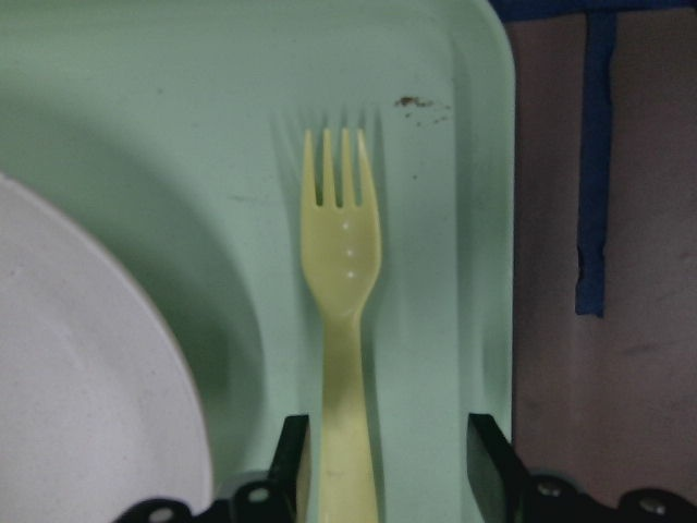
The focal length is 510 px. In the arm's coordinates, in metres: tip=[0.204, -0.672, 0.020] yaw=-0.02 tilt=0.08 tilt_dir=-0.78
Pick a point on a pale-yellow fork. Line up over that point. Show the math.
Pale-yellow fork: pixel (343, 263)
Spot straight below the gripper: (380, 413)
Error right in the image ≈ -0.011 m
Error up in the image ≈ 0.057 m
Image right, in the arm's axes = (cos(yaw), sin(yaw)) = (cos(-0.02), sin(-0.02)) = (1.000, -0.020)
Image up, in the arm's axes = (-sin(yaw), cos(yaw)) = (0.020, 1.000)
Move = error right × image right + error up × image up = -0.011 × (1.000, -0.020) + 0.057 × (0.020, 1.000) = (-0.010, 0.057) m
Goal = tip + move = (0.204, -0.672) + (-0.010, 0.057) = (0.194, -0.615) m
Distance to move = √((-0.010)² + 0.057²) = 0.058 m
Lined up before moving (within 0.02 m)? 0.058 ≥ 0.02, so no
